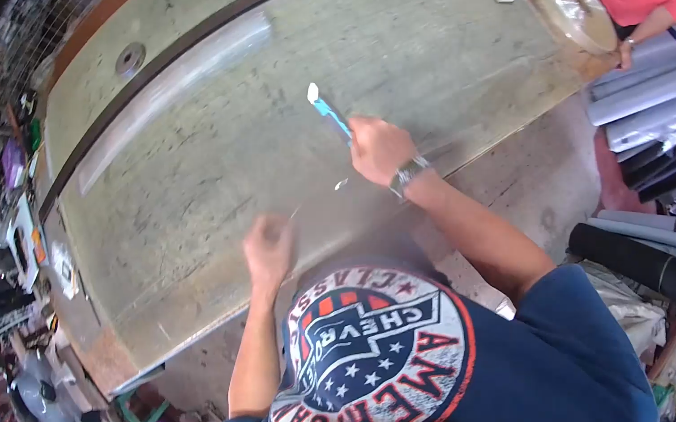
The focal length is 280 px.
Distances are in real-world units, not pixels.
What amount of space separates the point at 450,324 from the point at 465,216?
0.144m

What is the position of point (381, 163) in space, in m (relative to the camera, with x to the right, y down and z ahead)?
(0.054, -0.061, 0.345)

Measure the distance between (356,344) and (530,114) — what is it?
606 millimetres

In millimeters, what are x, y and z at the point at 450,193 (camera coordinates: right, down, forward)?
(136, -22, 317)

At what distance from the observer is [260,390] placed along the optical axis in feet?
1.178

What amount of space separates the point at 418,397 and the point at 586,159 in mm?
1998

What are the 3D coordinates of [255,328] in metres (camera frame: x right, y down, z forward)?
(-0.133, 0.181, 0.388)

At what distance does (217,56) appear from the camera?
486 millimetres

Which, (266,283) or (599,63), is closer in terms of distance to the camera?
(266,283)

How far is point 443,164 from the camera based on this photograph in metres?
0.508

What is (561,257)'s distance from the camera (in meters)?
1.349

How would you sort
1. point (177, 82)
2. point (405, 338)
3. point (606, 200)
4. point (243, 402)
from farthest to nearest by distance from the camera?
point (606, 200)
point (177, 82)
point (243, 402)
point (405, 338)

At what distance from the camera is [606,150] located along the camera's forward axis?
4.026 feet

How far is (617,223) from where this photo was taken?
1.083 meters

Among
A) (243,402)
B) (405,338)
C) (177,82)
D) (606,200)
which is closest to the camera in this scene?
(405,338)

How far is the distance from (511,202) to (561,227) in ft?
1.535

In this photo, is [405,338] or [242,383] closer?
[405,338]

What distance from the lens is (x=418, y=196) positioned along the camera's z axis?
1.083 feet

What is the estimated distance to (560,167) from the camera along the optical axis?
1.247 metres

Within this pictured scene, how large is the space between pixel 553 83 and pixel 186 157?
0.878 metres

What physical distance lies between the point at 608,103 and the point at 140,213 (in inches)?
102.56

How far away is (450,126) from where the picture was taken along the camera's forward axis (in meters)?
0.499
